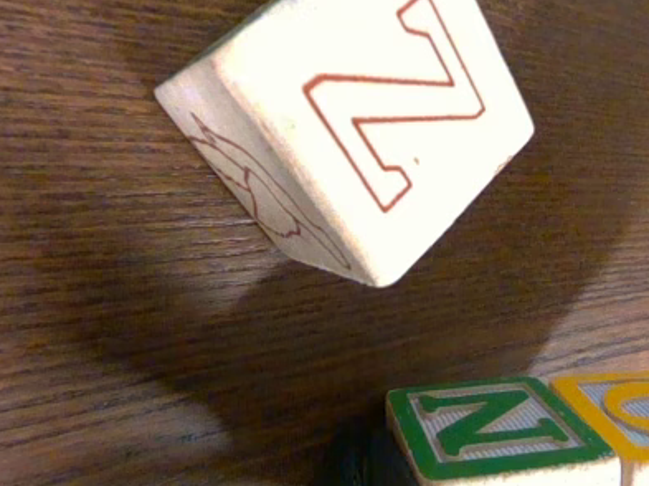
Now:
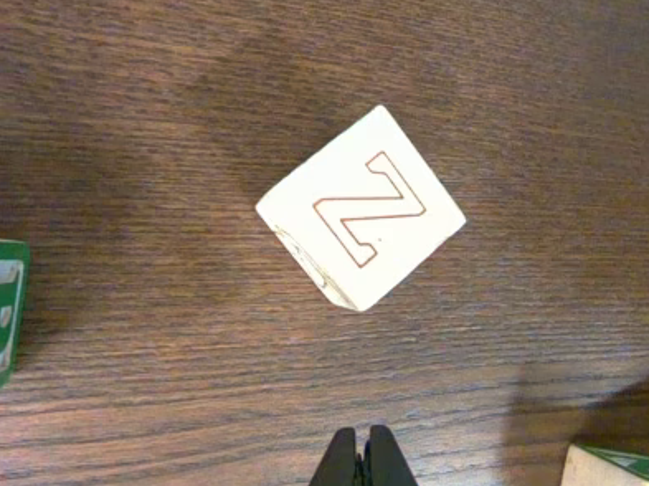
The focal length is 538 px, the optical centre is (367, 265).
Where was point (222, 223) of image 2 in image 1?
[89, 121]
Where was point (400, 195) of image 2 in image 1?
[449, 79]
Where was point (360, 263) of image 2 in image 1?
[384, 203]
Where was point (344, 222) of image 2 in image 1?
[359, 125]
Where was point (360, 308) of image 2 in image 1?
[380, 282]
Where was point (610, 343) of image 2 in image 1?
[604, 285]
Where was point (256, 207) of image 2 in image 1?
[157, 92]
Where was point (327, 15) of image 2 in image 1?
out of view
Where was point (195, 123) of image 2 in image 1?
out of view
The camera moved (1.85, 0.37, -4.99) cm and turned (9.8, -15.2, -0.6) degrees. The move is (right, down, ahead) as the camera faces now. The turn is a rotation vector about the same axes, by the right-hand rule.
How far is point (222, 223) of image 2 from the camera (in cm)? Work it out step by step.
In image 1: (89, 121)
Lens distortion: small
With the camera's turn undone = (89, 121) rotated by (-9.8, 15.2, 0.6) degrees = (258, 223)
Disparity in x = 258 - 222 = 36 px
Pixels from centre = 258 - 367 = -109 px
Depth = (focal length · move right - pixels from centre · move ahead) / disparity = (538 · 1.85 - (-109) · (-4.99)) / 36 = (995.3 - 543.91) / 36 = 451.39 / 36 = 12.5 cm
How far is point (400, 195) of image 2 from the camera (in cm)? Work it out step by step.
In image 1: (449, 79)
Lens distortion: small
With the camera's turn undone = (449, 79) rotated by (-9.8, 15.2, 0.6) degrees = (599, 169)
Disparity in x = 599 - 400 = 199 px
Pixels from centre = 599 - 367 = 232 px
Depth = (focal length · move right - pixels from centre · move ahead) / disparity = (538 · 1.85 - 232 · (-4.99)) / 199 = (995.3 - (-1157.68)) / 199 = 2152.98 / 199 = 10.8 cm
